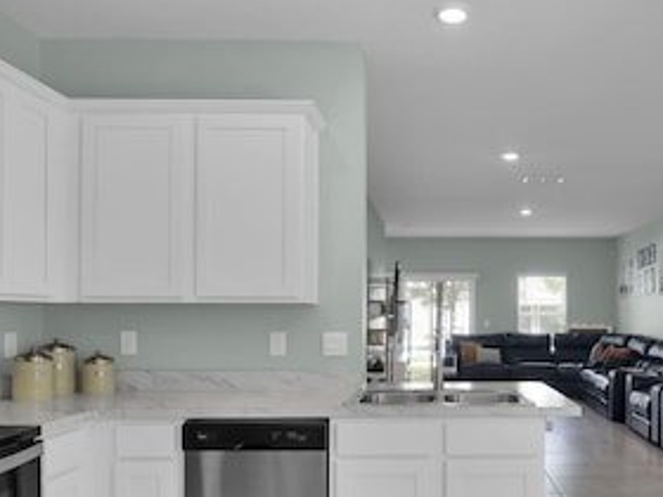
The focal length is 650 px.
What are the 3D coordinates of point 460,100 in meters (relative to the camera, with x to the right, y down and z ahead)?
(0.85, -0.93, 4.13)

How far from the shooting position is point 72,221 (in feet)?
10.4

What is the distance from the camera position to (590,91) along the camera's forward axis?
3.78 meters

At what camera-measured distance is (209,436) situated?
270 centimetres

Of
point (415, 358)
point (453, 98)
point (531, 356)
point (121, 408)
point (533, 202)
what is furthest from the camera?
point (415, 358)

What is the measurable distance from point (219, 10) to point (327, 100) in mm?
620

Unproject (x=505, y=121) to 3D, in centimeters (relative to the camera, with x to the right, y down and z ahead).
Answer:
(125, -88, 450)

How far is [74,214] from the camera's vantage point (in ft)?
10.5

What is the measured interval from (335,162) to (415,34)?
0.73 metres

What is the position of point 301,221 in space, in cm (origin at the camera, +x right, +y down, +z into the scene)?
(-11, -11, 303)

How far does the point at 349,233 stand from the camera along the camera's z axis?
3.36 m

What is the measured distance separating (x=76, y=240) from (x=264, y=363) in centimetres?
100

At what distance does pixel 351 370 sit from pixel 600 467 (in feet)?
9.82

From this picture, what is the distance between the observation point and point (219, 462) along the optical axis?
8.81 feet

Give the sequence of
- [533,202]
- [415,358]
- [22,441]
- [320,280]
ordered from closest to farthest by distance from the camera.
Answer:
[22,441]
[320,280]
[533,202]
[415,358]

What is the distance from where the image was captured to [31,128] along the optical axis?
9.90ft

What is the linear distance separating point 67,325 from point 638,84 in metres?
3.35

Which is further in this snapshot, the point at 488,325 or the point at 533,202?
the point at 488,325

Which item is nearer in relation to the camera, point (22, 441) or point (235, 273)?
point (22, 441)

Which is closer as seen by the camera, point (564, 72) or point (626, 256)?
point (564, 72)

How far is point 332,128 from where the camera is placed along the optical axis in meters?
3.38

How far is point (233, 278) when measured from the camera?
3.05 m

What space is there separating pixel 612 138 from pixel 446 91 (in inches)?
65.4
